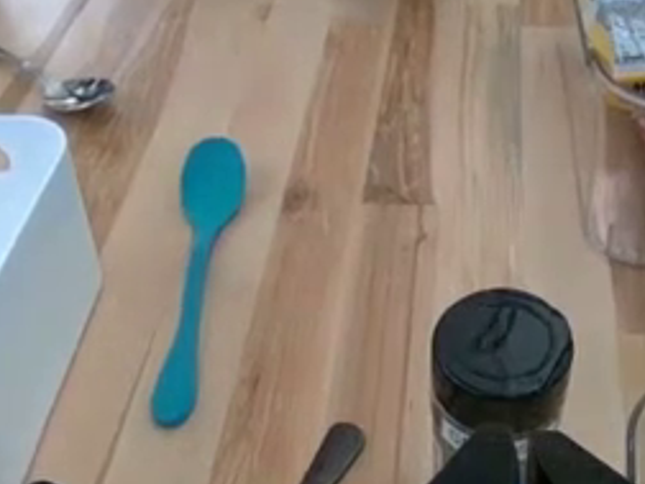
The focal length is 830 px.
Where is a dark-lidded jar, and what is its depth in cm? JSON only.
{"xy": [505, 352], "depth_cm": 25.4}
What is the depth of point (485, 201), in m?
0.458
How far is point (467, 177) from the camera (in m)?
0.471
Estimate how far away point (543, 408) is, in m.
0.253
